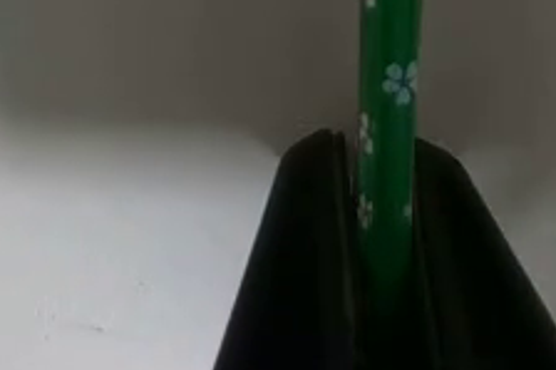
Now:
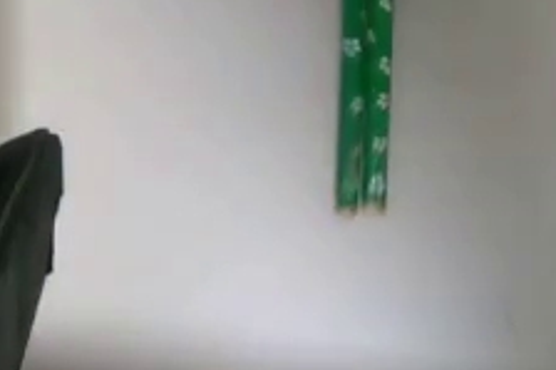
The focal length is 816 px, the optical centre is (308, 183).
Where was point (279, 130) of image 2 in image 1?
[178, 192]
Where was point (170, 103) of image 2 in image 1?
out of view
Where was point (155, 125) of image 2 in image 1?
out of view
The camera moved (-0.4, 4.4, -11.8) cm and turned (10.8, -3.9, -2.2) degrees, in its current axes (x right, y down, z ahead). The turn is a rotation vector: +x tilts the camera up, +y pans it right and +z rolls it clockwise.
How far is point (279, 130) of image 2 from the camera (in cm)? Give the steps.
Match in image 1: (178, 192)
Lens distortion: small
Corrected for the turn = (178, 192) rotated by (-10.8, 3.9, 2.2) degrees = (229, 343)
Parallax in y = 343 − 130 = 213 px
Pixels from centre = 343 − 183 = 160 px
Depth = (focal length × move down − pixels from centre × move ahead) / parallax = (816 × 4.4 − 160 × (-11.8)) / 213 = (3590.4 − (-1888)) / 213 = 5478.4 / 213 = 25.7 cm
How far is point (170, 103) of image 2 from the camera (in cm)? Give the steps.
Match in image 1: out of view, so can't triangulate
Depth ≈ 25.8 cm
